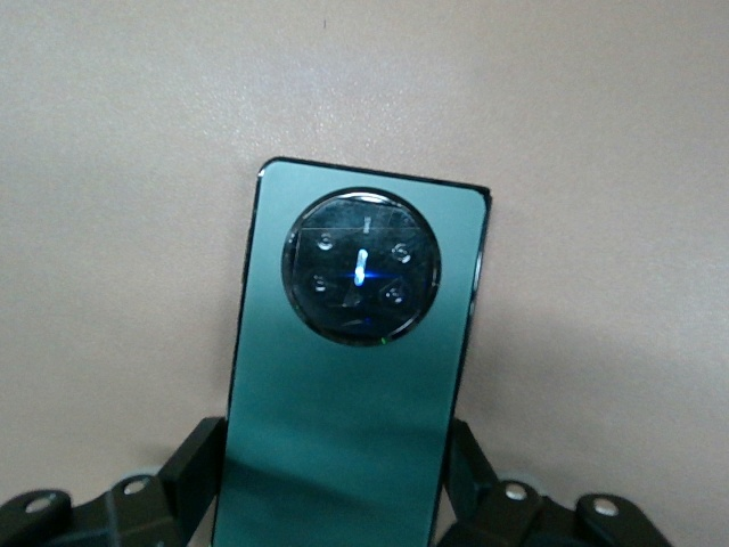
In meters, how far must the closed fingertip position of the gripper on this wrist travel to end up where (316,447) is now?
0.03

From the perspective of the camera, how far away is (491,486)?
0.11 m

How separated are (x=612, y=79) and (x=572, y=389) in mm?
100

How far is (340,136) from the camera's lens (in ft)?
0.47

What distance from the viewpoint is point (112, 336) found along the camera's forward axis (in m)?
0.15

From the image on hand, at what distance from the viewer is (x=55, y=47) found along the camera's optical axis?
0.14 meters

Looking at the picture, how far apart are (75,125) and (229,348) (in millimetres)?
90

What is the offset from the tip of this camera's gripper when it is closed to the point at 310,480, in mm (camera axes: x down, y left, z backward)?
(4, 7, 28)

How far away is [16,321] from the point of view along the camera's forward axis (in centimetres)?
14.9

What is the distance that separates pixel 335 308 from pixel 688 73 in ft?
0.43

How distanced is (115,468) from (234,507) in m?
0.05

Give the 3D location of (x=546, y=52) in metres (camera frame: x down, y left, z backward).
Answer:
(-0.070, -0.057, -0.138)

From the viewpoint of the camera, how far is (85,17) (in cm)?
14.3

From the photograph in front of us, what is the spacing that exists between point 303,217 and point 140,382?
81mm

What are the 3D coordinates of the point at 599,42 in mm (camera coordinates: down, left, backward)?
(-73, -73, -138)

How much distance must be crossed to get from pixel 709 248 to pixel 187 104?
175mm

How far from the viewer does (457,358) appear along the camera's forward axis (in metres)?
0.13

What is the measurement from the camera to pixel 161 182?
14.5 cm

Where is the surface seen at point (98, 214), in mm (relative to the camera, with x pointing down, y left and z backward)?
(-20, 90, -146)

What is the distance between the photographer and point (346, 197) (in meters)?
0.13

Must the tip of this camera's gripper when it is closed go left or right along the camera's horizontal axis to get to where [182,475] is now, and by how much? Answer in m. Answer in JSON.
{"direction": "left", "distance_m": 0.039}
